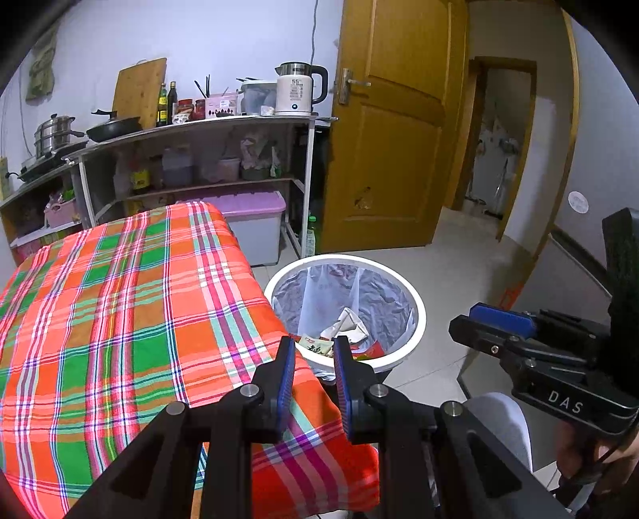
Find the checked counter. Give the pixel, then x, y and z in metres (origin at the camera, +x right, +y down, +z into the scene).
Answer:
(120, 300), at (-0.254, 0.027, 0.242)

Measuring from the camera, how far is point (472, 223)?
7.238 ft

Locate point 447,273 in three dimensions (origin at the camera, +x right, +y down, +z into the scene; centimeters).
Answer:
(79.8, -3.5, 134.5)

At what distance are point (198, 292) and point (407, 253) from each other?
140.2 cm

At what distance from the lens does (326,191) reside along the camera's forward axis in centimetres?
113.2

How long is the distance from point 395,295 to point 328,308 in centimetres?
14.1

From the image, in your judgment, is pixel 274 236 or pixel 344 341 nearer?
pixel 344 341

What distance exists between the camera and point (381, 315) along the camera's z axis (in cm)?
45.7

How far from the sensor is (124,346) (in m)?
0.192

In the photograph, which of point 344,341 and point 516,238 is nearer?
point 344,341

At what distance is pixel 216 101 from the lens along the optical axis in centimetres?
78.2

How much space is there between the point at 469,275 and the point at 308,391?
1.526 m

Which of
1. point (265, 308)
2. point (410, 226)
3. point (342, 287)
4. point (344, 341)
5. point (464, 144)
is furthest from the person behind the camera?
point (464, 144)

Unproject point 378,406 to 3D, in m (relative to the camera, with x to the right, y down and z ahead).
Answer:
(0.020, 0.041, 0.070)

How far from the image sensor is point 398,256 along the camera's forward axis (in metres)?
1.426

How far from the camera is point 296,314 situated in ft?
1.486

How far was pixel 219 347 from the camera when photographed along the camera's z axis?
21.6 centimetres

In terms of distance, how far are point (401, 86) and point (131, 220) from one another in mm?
1246
